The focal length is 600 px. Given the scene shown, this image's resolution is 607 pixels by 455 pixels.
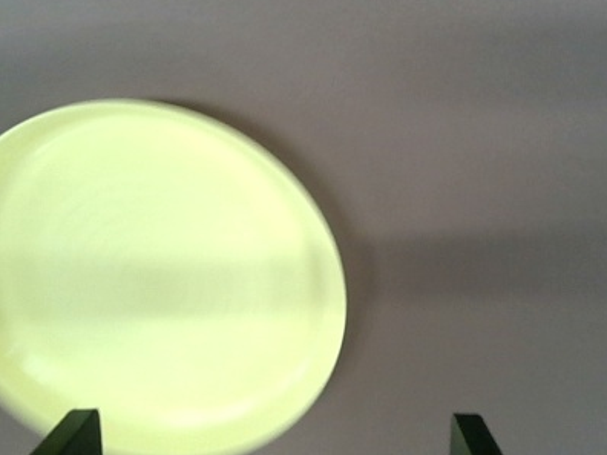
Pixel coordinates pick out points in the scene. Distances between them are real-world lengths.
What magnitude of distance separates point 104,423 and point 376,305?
0.507 ft

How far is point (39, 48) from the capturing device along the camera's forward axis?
9.79 inches

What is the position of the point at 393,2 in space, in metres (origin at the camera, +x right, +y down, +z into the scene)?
(0.036, -0.089, 0.231)

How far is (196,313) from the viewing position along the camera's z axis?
0.288 m

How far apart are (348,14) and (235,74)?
0.053m

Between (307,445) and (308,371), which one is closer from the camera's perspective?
(308,371)

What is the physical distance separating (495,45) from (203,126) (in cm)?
12.4

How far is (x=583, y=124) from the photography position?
24.5 cm

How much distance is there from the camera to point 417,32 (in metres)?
0.235

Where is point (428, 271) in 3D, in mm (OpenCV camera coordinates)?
(58, 21, 276)

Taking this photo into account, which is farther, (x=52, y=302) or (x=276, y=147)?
(x=52, y=302)

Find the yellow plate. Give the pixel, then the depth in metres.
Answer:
(143,279), 0.284 metres

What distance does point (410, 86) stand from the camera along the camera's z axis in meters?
0.244

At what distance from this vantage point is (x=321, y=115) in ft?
0.823

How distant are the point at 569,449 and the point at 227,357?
0.613 feet

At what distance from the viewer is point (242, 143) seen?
9.58 inches

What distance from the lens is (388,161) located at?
257mm

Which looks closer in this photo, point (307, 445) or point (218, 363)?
point (218, 363)
